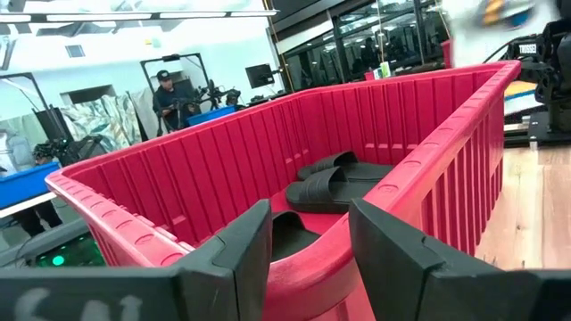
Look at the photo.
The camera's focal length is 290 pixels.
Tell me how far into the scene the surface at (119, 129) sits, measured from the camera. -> Somewhere near 14.3 ft.
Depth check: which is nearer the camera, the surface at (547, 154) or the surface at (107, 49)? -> The surface at (547, 154) is closer to the camera.
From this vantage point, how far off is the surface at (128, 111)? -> 14.6 ft, roughly.
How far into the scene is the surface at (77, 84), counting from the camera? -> Roughly 13.1 ft.
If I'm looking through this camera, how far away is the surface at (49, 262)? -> 6.9 ft from the camera.
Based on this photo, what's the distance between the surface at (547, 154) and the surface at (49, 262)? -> Roughly 9.3 ft in a straight line.
